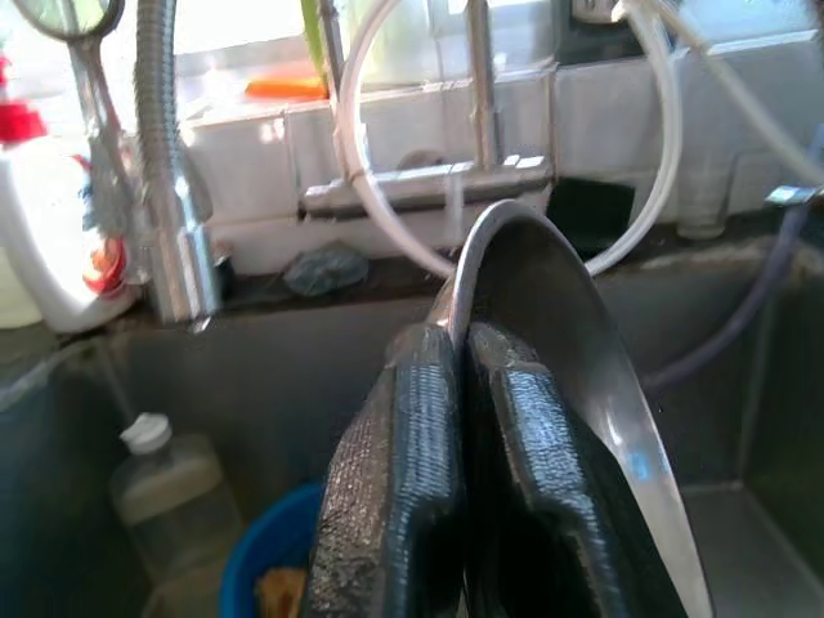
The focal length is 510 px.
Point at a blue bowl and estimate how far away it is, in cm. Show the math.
Pixel: (278, 540)
Endpoints: (248, 530), (285, 566)
Apparent size = √((285 − 248)² + (566 − 530)²) = 52 px
Actual size ≈ 4.4 cm
Distance from the camera = focal length × actual size / apparent size = 510 × 4.4 / 52 = 43.2 cm
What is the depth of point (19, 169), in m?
0.342
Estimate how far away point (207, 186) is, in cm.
41.4
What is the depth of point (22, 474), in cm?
32.0
